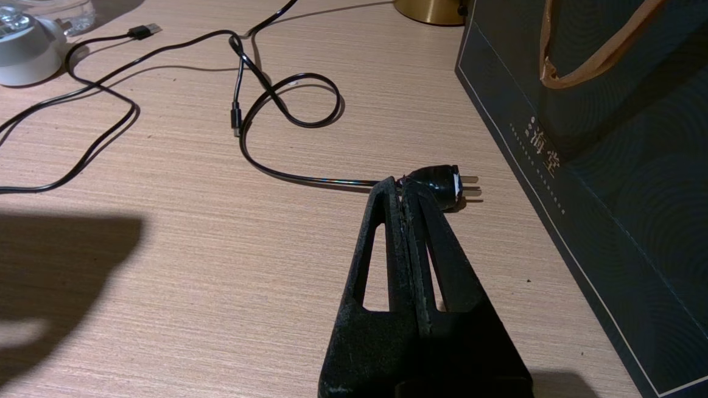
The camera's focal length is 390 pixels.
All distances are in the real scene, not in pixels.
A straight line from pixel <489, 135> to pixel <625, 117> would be 14 cm long.
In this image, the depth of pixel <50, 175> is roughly 31 cm.
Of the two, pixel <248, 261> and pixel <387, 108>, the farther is pixel <387, 108>.
